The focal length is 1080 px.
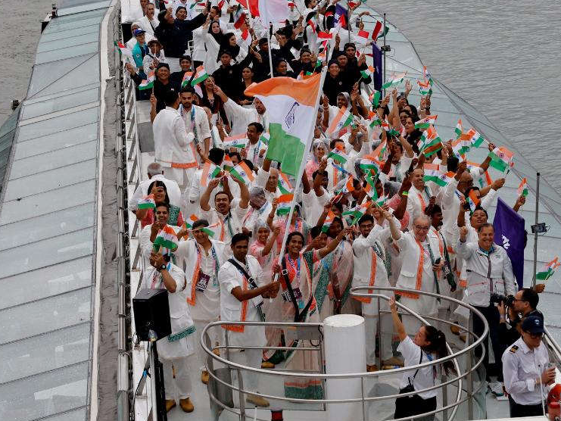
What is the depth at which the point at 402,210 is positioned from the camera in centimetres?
1252

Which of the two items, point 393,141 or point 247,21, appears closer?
point 393,141

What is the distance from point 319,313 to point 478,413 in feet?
6.76

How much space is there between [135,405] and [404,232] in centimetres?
348

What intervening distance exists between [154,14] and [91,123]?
10.2ft

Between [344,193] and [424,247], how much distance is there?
124 centimetres

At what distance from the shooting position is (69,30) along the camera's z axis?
1359 inches

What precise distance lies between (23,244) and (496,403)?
10.9 metres

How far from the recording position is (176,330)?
1121 centimetres

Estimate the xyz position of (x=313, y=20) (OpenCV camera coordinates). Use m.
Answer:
(0.72, -4.08, 23.20)

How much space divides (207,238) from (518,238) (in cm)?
334

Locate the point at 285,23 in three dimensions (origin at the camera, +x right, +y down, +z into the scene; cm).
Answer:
(9, -367, 2118)

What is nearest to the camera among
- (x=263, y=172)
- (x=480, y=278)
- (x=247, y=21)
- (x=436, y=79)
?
(x=480, y=278)

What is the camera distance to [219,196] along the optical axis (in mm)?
12248

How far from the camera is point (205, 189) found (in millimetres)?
14088

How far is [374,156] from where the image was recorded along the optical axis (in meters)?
14.4

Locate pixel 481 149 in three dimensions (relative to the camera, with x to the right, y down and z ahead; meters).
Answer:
(4.73, -1.44, 25.27)

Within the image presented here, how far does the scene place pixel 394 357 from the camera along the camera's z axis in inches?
464

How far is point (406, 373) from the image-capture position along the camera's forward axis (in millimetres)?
9899

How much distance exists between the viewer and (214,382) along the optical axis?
1009 centimetres

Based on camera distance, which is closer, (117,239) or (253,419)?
(253,419)

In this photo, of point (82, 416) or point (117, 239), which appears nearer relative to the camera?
point (82, 416)

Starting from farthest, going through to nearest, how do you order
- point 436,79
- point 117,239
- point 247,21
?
1. point 436,79
2. point 247,21
3. point 117,239
